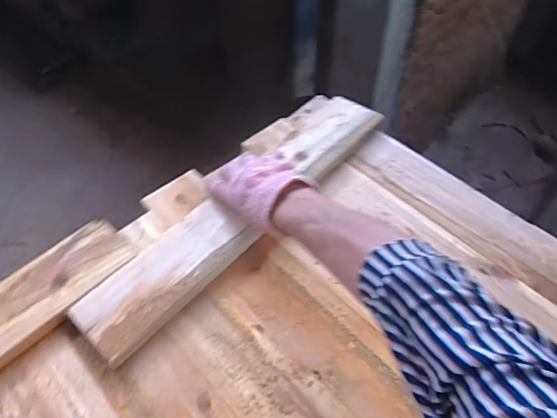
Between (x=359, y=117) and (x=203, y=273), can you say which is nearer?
(x=203, y=273)

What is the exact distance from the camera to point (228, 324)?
1.616 feet

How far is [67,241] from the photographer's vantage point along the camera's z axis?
54.7 cm

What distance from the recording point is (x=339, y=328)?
491 mm

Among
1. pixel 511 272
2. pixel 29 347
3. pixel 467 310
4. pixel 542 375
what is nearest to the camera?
pixel 542 375

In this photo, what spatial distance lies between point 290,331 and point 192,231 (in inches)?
6.51

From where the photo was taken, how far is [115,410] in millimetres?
439

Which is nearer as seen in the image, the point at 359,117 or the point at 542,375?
the point at 542,375

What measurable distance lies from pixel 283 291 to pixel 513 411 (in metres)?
0.32

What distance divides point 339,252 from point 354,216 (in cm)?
3.8

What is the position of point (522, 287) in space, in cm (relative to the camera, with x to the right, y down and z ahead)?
(27.4, 8.8, 52.4)

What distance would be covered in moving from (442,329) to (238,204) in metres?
0.29

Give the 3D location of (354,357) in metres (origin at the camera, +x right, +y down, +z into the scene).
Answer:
(0.078, 0.151, 0.474)

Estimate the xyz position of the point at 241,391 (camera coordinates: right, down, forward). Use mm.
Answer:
(-36, 176, 448)

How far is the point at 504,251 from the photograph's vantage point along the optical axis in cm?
55.2

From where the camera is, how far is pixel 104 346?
0.46 meters

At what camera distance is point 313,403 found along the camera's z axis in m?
0.44

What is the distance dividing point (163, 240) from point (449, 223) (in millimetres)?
352

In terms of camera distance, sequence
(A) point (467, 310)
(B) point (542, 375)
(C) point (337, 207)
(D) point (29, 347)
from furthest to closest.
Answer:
1. (D) point (29, 347)
2. (C) point (337, 207)
3. (A) point (467, 310)
4. (B) point (542, 375)

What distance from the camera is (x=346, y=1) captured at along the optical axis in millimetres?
2056

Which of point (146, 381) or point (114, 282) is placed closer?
point (146, 381)

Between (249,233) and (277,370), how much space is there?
0.16m

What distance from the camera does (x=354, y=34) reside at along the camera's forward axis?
2138mm
